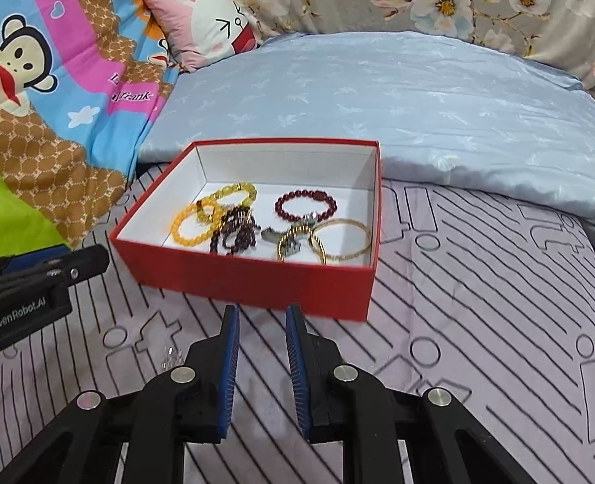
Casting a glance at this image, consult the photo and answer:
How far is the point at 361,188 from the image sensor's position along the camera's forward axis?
0.36 metres

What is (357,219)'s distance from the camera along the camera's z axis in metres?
0.33

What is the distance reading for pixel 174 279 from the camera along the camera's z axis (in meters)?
0.26

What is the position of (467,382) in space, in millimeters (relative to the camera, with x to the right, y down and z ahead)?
(131, 104, 191)

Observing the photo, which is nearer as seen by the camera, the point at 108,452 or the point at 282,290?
the point at 108,452

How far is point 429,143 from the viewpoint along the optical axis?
0.36 meters

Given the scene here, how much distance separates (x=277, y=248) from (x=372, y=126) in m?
0.23

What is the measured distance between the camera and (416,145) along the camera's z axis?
1.195 ft

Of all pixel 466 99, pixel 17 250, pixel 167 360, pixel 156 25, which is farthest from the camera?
pixel 156 25

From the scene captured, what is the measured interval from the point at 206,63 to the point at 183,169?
0.63 m

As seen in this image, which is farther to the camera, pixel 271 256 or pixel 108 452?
pixel 271 256

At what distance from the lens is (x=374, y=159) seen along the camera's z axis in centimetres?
33.3

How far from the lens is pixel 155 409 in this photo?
59 mm

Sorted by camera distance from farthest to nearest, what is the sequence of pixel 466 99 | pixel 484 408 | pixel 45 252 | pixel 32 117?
pixel 466 99 → pixel 32 117 → pixel 484 408 → pixel 45 252

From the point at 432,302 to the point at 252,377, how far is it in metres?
0.16

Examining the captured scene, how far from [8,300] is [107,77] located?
24.62 inches

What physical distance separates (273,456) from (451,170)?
1.124 feet

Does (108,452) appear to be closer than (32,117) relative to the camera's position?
Yes

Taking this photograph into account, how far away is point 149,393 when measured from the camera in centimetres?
6.4

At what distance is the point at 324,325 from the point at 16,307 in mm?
211

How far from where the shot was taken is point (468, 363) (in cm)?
20.2

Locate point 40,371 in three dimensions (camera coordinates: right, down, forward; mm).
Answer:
(-250, 132, 207)

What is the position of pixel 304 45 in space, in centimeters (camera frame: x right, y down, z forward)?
(3.8, -60.2, 81.7)
